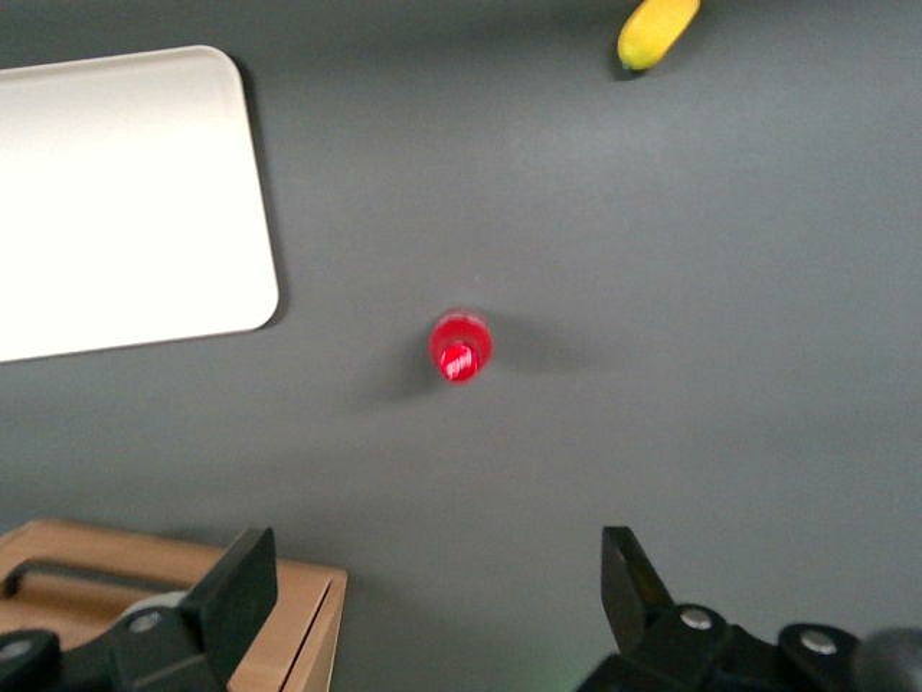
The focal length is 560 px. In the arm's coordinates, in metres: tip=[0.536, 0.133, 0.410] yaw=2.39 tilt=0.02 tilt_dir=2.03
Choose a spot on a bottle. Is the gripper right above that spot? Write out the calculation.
Bottle: pixel (461, 346)
Where the gripper would land: (448, 380)
Offset right in the image ≈ 0.009 m
Offset up in the image ≈ 0.022 m
Image right, in the arm's axes = (cos(yaw), sin(yaw)) = (cos(2.39), sin(2.39)) = (-0.731, 0.683)
Image up, in the arm's axes = (-sin(yaw), cos(yaw)) = (-0.683, -0.731)
Move = offset right × image right + offset up × image up = 0.009 × (-0.731, 0.683) + 0.022 × (-0.683, -0.731) = (-0.022, -0.010) m
New position = tip + move = (0.536, 0.133) + (-0.022, -0.010) = (0.514, 0.123) m
Distance to move = √((-0.022)² + (-0.010)²) = 0.024 m
Lined up (within 0.02 m)? 0.024 ≥ 0.02, so no
